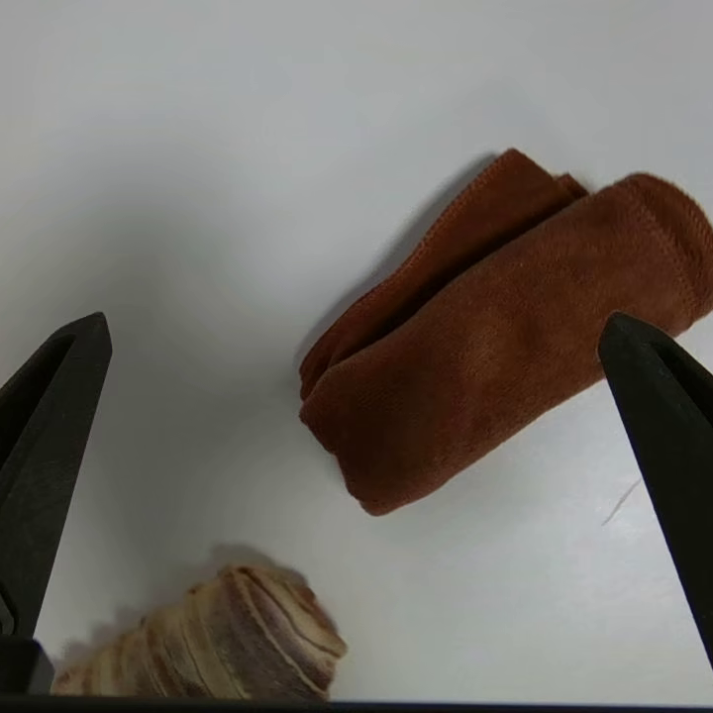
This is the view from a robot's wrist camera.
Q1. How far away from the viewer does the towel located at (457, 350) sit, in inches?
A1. 8.8 in

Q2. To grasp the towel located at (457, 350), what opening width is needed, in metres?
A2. 0.084 m

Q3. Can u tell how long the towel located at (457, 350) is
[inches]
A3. 6.0 in

